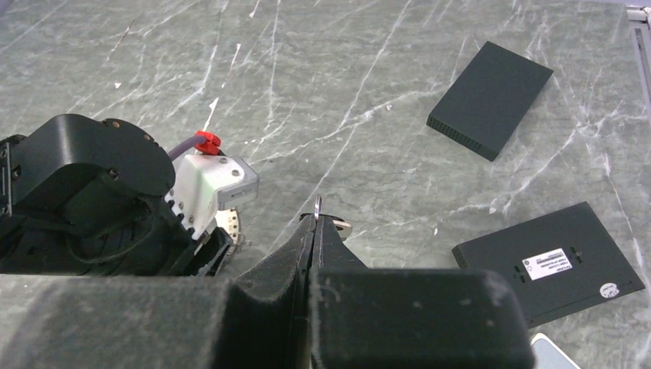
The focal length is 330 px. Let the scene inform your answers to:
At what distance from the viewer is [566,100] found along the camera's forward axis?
458mm

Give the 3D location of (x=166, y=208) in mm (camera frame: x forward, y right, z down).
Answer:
(284, -141, 22)

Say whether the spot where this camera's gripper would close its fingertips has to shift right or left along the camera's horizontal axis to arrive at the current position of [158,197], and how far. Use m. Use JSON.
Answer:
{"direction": "left", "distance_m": 0.101}

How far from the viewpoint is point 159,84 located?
1.745ft

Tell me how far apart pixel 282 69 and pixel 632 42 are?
526mm

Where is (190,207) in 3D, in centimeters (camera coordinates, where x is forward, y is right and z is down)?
(28.7, -12.1, 2.1)

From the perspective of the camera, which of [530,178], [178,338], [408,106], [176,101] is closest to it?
[178,338]

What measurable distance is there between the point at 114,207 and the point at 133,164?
0.094 ft

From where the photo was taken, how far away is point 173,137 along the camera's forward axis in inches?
19.15

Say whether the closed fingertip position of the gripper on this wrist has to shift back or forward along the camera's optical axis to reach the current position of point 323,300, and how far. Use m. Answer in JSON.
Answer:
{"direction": "back", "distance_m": 0.117}

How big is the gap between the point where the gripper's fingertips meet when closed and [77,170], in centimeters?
13.0

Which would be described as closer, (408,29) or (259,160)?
(259,160)

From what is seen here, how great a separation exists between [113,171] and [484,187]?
0.390m

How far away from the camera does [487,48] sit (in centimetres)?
47.6

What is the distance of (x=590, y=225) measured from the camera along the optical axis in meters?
0.363

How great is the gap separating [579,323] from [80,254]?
458mm

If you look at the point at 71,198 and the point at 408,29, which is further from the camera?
the point at 408,29

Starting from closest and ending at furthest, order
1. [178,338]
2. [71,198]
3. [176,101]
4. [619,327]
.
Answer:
[178,338], [71,198], [619,327], [176,101]

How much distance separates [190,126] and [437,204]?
0.368 metres

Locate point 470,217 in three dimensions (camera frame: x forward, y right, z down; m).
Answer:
(0.401, 0.169, 0.042)

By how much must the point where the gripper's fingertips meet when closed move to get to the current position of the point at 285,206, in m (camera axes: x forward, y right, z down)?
(0.278, -0.054, 0.011)

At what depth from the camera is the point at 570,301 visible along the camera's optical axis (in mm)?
334

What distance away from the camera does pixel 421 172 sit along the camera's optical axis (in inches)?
16.97

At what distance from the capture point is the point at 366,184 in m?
0.430

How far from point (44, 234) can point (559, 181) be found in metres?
0.505

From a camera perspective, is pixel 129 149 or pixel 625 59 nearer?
pixel 129 149

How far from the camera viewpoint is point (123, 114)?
1.679ft
